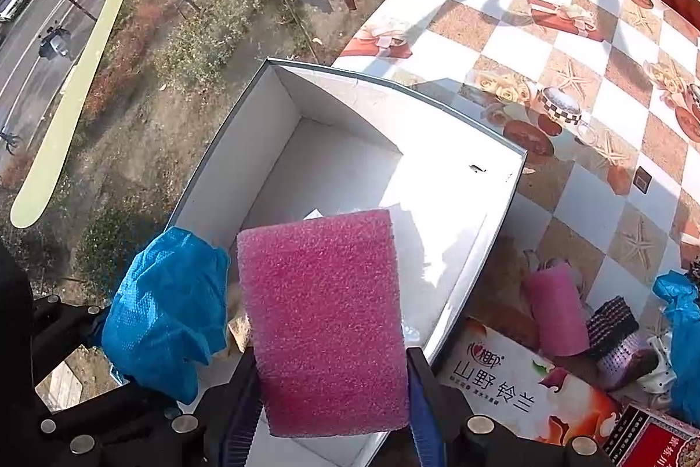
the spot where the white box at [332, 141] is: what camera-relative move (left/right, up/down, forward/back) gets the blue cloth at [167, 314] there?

Right by 67 millimeters; up by 136 millimeters; forward by 185 millimeters

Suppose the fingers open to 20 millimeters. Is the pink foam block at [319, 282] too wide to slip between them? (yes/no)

Yes

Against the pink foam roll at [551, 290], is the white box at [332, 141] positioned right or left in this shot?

Left

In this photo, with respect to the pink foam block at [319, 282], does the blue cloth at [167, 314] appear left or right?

Left

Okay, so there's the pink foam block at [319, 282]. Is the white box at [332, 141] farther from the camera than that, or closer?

Farther

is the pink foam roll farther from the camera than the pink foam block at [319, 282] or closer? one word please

Farther

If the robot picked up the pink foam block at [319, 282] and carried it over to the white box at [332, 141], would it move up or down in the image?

Up

